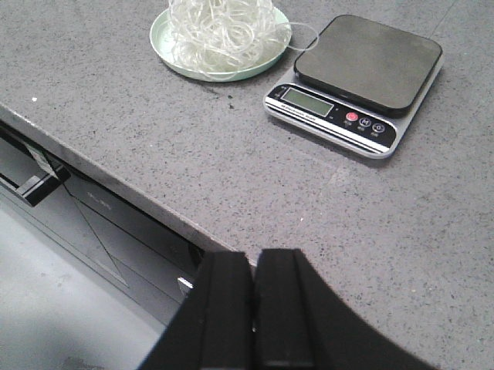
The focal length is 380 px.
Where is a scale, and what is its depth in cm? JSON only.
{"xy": [353, 90], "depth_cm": 40.3}
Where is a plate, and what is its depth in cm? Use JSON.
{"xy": [160, 38], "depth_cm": 50.2}
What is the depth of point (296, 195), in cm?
36.5
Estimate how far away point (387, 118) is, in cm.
39.7
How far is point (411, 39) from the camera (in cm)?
45.7
